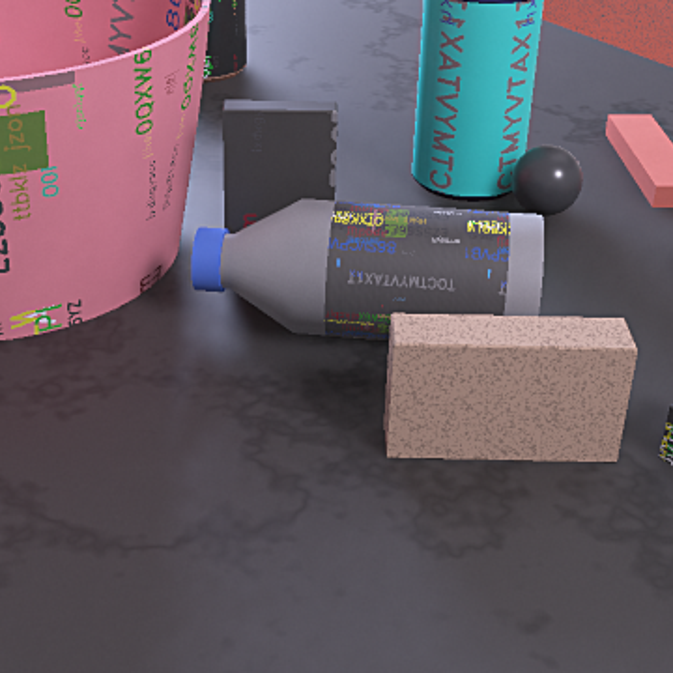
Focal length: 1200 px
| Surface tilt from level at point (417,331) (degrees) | 0 |
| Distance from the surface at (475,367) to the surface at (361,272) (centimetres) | 8.6 |
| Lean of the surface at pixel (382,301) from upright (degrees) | 3 |
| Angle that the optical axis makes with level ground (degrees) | 31 |
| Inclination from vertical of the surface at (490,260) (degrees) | 43 |
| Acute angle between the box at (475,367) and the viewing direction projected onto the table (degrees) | 88 |
